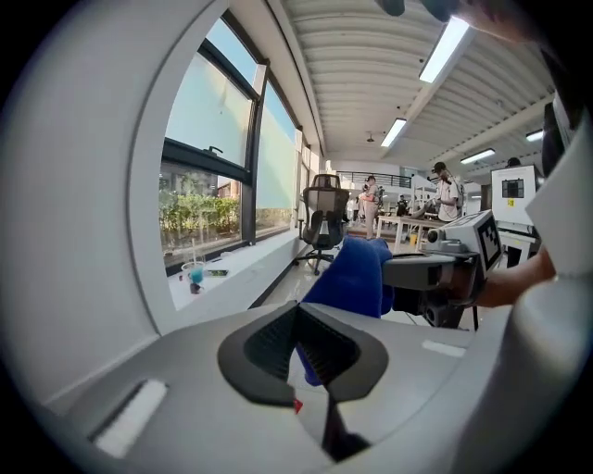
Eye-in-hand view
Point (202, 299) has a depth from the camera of 0.50m.
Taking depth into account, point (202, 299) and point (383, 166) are 5.60m apart.
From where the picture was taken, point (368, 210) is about 3.40m away.
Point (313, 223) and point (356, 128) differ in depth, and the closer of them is point (313, 223).
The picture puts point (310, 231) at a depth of 1.69m.
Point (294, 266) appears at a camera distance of 1.89m.
